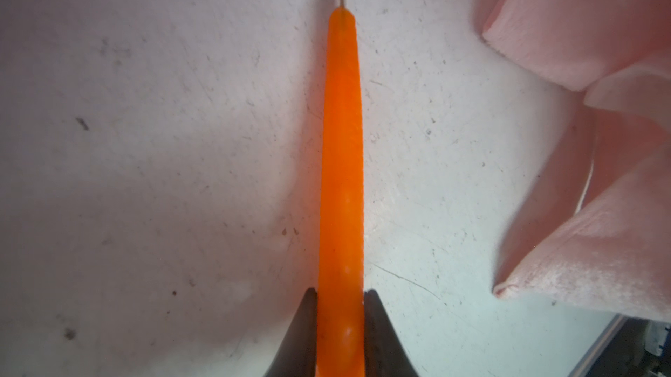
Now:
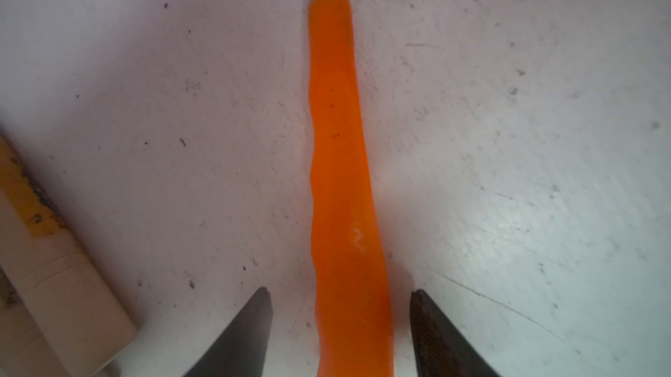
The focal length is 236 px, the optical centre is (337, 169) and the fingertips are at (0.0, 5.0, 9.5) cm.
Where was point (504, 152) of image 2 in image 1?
[421, 173]
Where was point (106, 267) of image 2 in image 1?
out of view
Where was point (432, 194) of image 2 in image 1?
[376, 202]
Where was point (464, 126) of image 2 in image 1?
[400, 152]
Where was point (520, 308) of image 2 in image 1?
[421, 282]
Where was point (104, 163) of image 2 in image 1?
out of view
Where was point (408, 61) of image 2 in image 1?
[370, 94]
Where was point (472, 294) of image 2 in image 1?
[395, 278]
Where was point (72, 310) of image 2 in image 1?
out of view
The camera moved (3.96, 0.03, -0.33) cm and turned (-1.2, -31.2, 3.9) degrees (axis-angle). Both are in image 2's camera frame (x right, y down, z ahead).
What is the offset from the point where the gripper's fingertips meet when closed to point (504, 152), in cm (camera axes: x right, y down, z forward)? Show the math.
Match in image 1: (421, 173)
Lens distortion: small
With the camera's turn undone = (421, 173) rotated by (1.2, 31.2, -3.9) degrees = (626, 154)
Parallax in x = 626 − 504 = 122 px
Pixels from centre = 626 − 337 = 289 px
Depth = (focal length × move right − pixels from centre × move ahead) / parallax = (236 × 3.96 − 289 × (-0.33)) / 122 = (934.56 − (-95.37)) / 122 = 1029.93 / 122 = 8.4 cm
Right of the camera = (x − centre x) × depth / focal length = (504 − 337) × 8.4 / 236 = 5.9 cm
Down from the camera = (y − centre y) × depth / focal length = (152 − 169) × 8.4 / 236 = -0.6 cm
Offset = (right, down, depth) − fingertips = (5.9, -0.6, 8.4) − (0.0, 5.0, 9.5) = (5.9, -5.6, -1.1) cm
Would the fingertips close on that exact spot? no
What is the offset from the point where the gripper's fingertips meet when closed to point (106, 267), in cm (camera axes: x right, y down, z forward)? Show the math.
Match in image 1: out of view, so can't triangulate
Estimated depth ≈ 12.3 cm
Right of the camera ≈ -12.1 cm
Down from the camera ≈ 4.8 cm
Offset = (right, down, depth) − fingertips = (-12.1, 4.8, 12.3) − (0.0, 5.0, 9.5) = (-12.1, -0.2, 2.8) cm
Would the fingertips close on that exact spot? no
